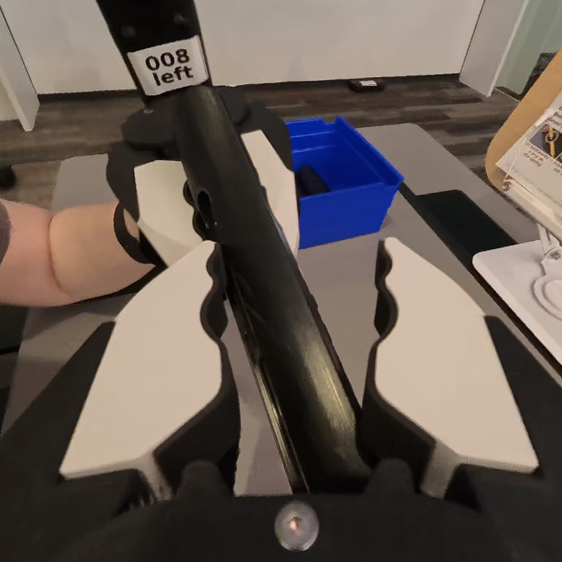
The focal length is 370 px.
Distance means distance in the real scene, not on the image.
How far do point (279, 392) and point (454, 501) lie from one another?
0.055 m

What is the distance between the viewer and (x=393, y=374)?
77 millimetres

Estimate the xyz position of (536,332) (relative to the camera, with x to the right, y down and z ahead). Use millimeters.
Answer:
(320, 63, 450)

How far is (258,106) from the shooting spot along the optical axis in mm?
214

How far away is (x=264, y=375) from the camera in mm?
116

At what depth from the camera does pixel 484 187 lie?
0.681 m

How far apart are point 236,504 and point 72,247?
407 millimetres

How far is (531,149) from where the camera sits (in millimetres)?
420

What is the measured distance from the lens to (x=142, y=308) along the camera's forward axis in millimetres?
98

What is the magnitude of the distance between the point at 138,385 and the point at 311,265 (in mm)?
464

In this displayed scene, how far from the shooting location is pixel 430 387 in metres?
0.074

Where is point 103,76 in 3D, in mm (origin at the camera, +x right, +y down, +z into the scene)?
(-1181, -1380, 2505)

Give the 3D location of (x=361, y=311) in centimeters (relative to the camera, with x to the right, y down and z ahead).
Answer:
(10.4, 3.8, 47.7)

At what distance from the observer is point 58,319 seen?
1.514ft

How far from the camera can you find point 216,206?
13.7cm
